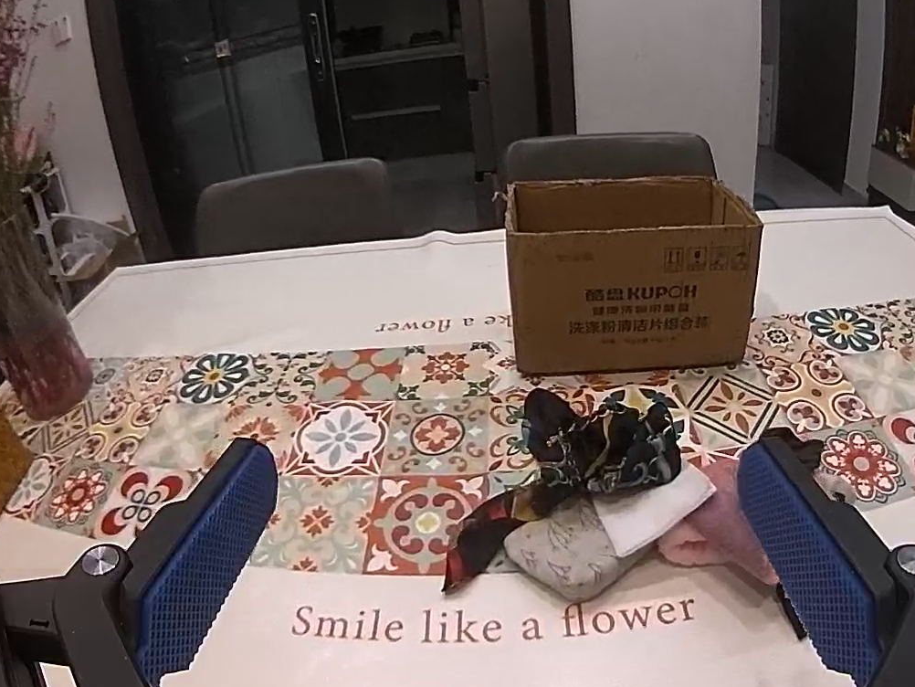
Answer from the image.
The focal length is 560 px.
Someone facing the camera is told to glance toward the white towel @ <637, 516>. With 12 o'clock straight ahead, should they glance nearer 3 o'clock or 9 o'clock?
9 o'clock.
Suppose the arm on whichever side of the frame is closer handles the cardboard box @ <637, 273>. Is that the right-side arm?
Yes.
